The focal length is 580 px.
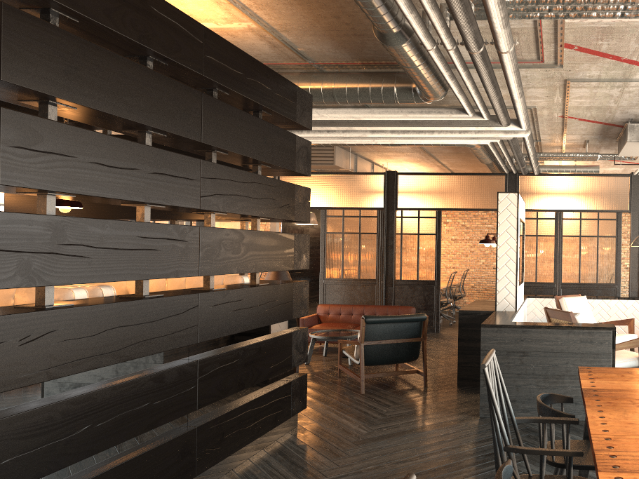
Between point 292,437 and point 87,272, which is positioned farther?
point 292,437

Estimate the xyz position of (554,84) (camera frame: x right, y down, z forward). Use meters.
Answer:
(2.18, -1.52, 5.29)

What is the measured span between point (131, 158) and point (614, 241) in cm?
827

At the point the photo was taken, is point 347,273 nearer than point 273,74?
No

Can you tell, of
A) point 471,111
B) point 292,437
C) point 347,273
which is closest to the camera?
point 292,437

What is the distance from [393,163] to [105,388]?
8572 mm

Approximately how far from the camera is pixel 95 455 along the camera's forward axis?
316 cm

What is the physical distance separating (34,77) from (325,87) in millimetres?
2850

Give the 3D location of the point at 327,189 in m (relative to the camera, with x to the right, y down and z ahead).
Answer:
(0.14, -0.81, 10.06)

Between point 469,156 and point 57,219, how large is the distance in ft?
25.6

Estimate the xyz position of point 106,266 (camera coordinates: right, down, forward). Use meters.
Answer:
(-0.92, 0.13, 3.14)

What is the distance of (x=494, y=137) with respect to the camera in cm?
615

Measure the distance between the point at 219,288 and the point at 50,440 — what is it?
1.42 metres

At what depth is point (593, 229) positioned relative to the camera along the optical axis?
9319 millimetres

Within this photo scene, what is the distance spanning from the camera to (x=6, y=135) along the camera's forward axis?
269 cm

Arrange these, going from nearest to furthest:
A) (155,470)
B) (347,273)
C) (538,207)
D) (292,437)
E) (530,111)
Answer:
(155,470)
(292,437)
(530,111)
(538,207)
(347,273)

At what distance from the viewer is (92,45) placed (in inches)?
120

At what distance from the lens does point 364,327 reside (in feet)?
20.1

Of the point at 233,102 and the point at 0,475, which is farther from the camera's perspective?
the point at 233,102

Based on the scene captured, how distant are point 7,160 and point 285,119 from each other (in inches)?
94.5

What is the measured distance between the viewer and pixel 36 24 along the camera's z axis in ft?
9.20

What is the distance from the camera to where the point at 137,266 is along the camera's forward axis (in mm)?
3321

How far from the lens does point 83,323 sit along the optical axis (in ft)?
9.89
